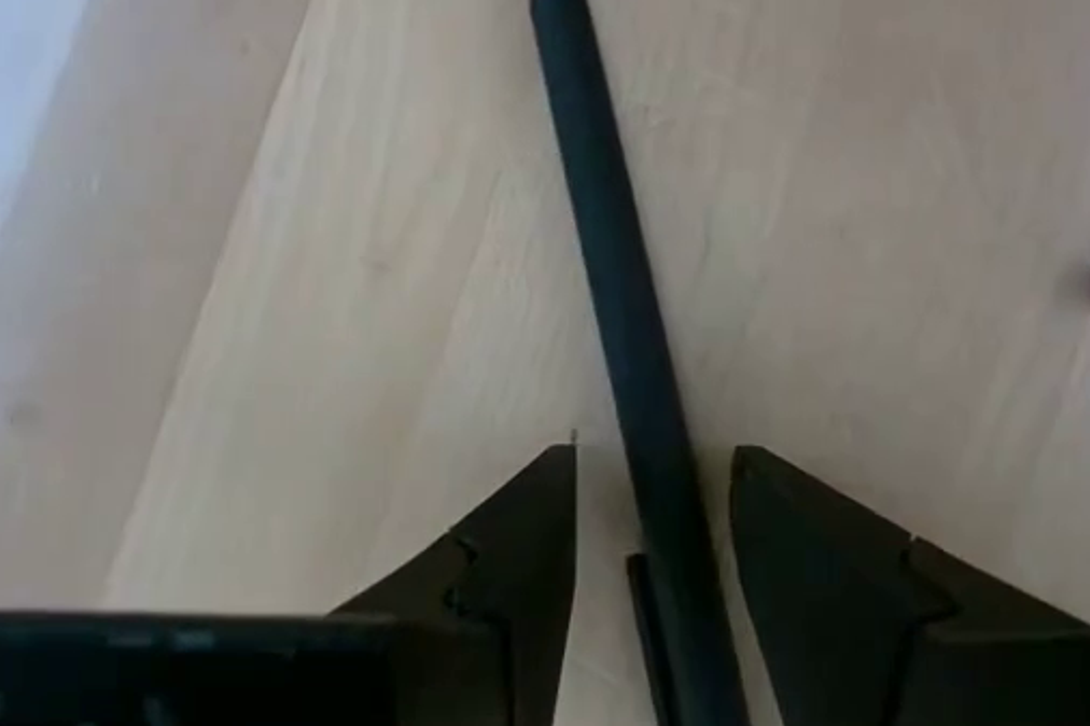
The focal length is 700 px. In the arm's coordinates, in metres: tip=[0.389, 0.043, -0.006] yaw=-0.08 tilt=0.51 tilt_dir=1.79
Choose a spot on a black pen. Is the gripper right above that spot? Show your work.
Black pen: pixel (617, 332)
Going straight down, the gripper lands at: (635, 480)
Error right in the image ≈ -0.003 m
Error up in the image ≈ 0.023 m
Image right, in the arm's axes = (cos(yaw), sin(yaw)) = (cos(-0.08), sin(-0.08)) = (0.997, -0.080)
Image up, in the arm's axes = (-sin(yaw), cos(yaw)) = (0.080, 0.997)
Move = error right × image right + error up × image up = -0.003 × (0.997, -0.080) + 0.023 × (0.080, 0.997) = (-0.001, 0.023) m
New position = tip + move = (0.389, 0.043) + (-0.001, 0.023) = (0.388, 0.066) m
Distance to move = √((-0.001)² + 0.023²) = 0.023 m
Lined up (within 0.02 m)? 0.023 ≥ 0.02, so no
